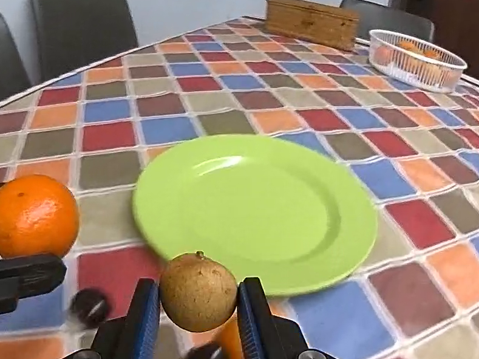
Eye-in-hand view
To blur out the white basket at (436, 71) for privacy, which half of the image should I blur, right or left?
[A] left [B] right
B
After flipping this image so left swaps with right, is the wooden box at (329, 25) on the left or right?
[A] right [B] left
B
